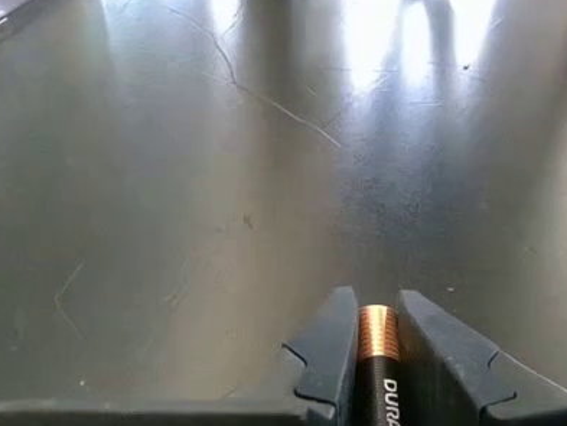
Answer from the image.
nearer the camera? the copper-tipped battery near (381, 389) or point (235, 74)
It looks like the copper-tipped battery near (381, 389) is nearer.

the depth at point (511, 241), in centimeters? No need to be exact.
I'd say 16 cm.

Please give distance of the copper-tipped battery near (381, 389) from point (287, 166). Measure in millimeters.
Somewhere around 118 mm.

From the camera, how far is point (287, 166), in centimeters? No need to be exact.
Estimated at 19 cm.

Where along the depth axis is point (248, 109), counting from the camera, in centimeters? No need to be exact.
The camera is 22 cm from point (248, 109).

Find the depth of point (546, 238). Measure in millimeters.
Roughly 161 mm from the viewpoint.

